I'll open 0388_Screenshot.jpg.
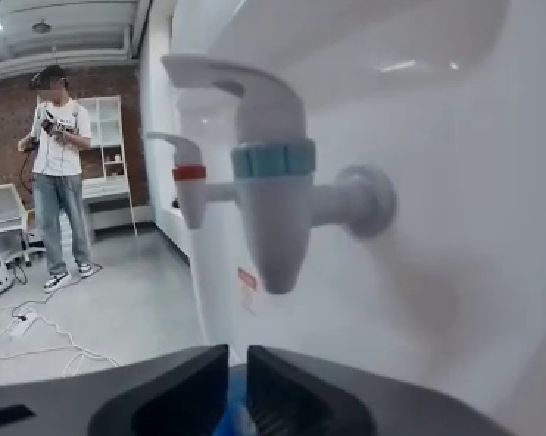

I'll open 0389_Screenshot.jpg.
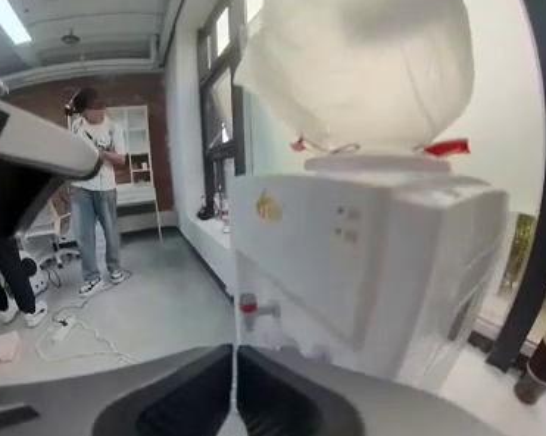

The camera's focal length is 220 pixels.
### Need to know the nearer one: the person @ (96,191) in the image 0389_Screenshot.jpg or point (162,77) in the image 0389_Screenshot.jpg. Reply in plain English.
The person @ (96,191) in the image 0389_Screenshot.jpg.

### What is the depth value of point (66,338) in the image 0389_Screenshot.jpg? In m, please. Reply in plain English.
0.89 m, roughly.

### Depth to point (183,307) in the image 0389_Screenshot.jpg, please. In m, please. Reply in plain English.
Close to 1.42 m.

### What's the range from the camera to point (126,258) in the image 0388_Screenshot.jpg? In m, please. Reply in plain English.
Roughly 1.84 m from the viewpoint.

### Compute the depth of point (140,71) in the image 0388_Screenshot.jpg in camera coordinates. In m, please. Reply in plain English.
2.41 m, roughly.

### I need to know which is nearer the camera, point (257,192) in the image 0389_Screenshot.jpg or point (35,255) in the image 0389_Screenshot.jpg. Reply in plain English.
It's point (257,192) in the image 0389_Screenshot.jpg.

